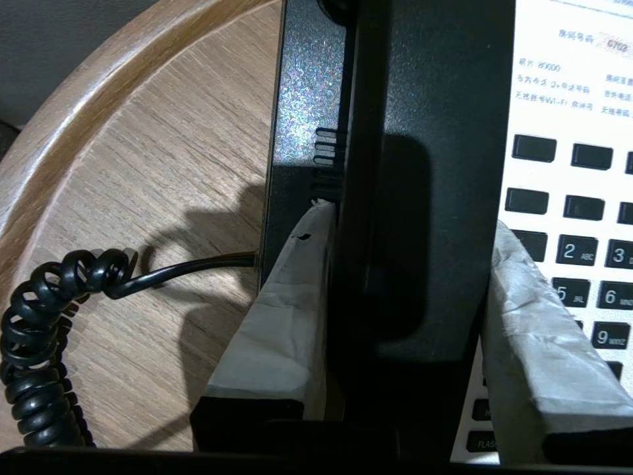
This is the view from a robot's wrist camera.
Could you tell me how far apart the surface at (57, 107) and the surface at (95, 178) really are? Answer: approximately 3cm
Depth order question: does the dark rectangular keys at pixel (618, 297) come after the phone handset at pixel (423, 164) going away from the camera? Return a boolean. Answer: true
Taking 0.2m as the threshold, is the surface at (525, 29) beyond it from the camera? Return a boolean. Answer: false
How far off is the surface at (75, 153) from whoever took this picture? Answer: approximately 17cm
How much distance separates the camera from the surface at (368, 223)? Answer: approximately 9cm
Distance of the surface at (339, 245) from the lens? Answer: approximately 10cm
